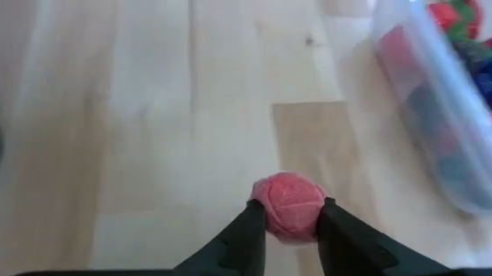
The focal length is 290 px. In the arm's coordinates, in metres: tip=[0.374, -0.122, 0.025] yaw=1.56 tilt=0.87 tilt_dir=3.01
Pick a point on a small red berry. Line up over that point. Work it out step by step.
Small red berry: at (285, 200)
Spot straight below the gripper: (289, 212)
Gap right in the image ≈ -0.004 m
Gap up in the image ≈ 0.001 m
Image right, in the arm's axes = (cos(yaw), sin(yaw)) = (cos(1.56), sin(1.56)) = (0.011, 1.000)
Image up, in the arm's axes = (-sin(yaw), cos(yaw)) = (-1.000, 0.011)
Move = gap right × image right + gap up × image up = -0.004 × (0.011, 1.000) + 0.001 × (-1.000, 0.011) = (-0.001, -0.004) m
Goal = tip + move = (0.374, -0.122) + (-0.001, -0.004) = (0.373, -0.126) m
Length of the move = √((-0.001)² + (-0.004)²) = 0.004 m
Already lined up (within 0.02 m)? 0.004 < 0.02, so yes
